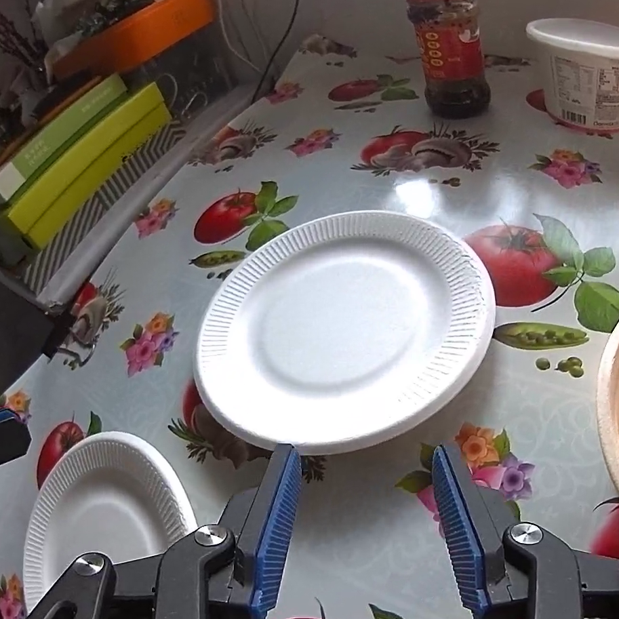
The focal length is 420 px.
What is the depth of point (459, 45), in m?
0.29
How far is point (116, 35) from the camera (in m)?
0.38
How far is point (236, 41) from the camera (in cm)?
52.6
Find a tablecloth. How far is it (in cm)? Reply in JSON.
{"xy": [431, 172], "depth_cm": 31.2}
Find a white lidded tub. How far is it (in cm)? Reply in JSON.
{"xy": [590, 69], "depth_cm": 24.9}
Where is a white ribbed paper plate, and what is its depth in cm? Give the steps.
Position in the image: (343, 331)
Opposite edges: (202, 399), (483, 267)
Apparent size = sqrt((483 - 202)^2 + (399 - 267)^2) = 310 px
Real size: about 17.4 cm
Depth = focal length * real size / apparent size = 420 * 17.4 / 310 = 23.6 cm
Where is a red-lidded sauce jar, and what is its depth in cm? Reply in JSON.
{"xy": [447, 45], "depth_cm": 29.2}
